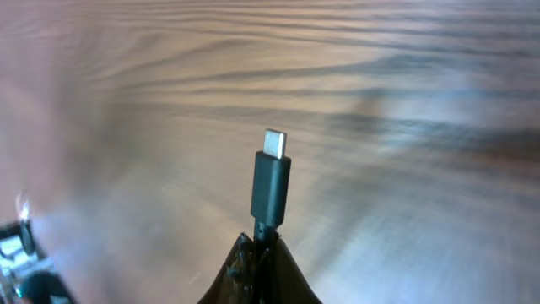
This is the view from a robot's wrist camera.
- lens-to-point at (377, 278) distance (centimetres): 13.7
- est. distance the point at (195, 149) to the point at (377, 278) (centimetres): 14.6
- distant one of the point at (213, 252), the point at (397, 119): point at (213, 252)
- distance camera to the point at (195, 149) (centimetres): 20.7
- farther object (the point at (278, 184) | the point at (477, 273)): point at (477, 273)
